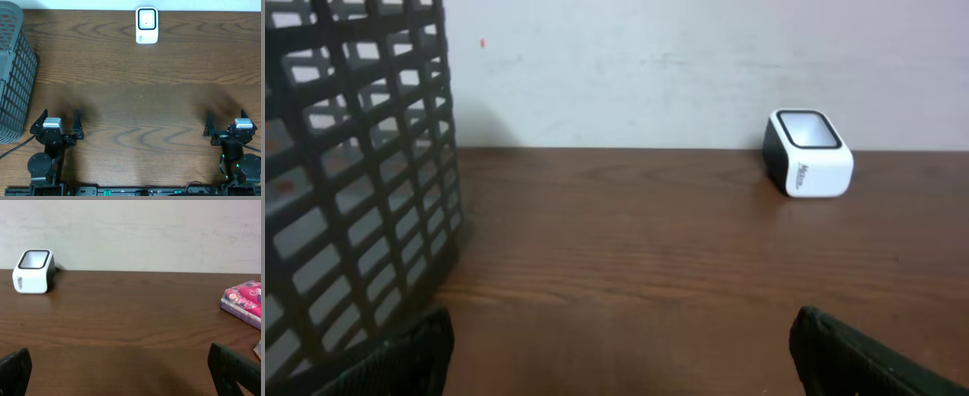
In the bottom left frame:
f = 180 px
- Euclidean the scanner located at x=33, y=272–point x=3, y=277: 18.9 cm
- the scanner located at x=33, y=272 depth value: 41.3 cm
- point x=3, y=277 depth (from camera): 51.5 cm
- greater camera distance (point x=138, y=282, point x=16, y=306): Point x=138, y=282
